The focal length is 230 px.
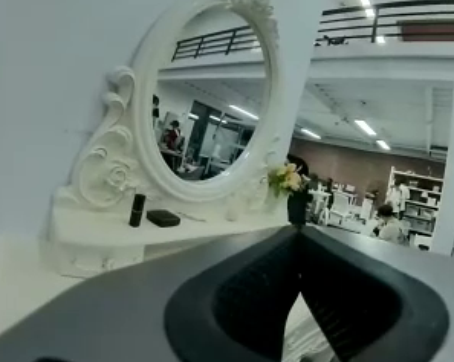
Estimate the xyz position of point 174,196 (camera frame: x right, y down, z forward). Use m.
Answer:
(-0.142, 0.043, 0.671)

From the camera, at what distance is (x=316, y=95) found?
152.12 inches

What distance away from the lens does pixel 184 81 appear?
0.626 metres

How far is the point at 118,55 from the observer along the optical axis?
1.521ft

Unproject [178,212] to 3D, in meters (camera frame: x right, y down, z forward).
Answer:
(-0.140, 0.093, 0.705)

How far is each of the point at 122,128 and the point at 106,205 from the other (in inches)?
7.04

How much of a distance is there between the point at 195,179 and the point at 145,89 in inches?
12.57

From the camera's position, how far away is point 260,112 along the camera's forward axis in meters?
0.855

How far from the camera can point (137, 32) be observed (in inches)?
18.35

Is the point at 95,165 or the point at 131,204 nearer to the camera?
the point at 95,165

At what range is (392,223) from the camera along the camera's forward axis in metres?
2.689

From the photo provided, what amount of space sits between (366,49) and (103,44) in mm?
2996

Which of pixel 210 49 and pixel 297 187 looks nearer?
pixel 210 49

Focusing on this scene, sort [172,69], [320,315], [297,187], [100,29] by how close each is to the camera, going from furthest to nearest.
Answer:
[297,187]
[172,69]
[100,29]
[320,315]

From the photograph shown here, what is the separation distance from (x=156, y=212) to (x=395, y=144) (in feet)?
19.596

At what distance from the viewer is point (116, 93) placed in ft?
1.634

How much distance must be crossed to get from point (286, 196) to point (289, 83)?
0.489 meters

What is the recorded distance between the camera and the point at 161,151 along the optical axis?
2.124 feet

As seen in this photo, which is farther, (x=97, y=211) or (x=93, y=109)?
(x=97, y=211)

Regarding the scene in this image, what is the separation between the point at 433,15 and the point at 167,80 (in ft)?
11.693

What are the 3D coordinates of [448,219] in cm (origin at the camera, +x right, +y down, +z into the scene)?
(207.1, 53.6, 165.4)

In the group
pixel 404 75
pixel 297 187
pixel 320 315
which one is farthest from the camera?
pixel 404 75

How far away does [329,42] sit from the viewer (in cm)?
287.5
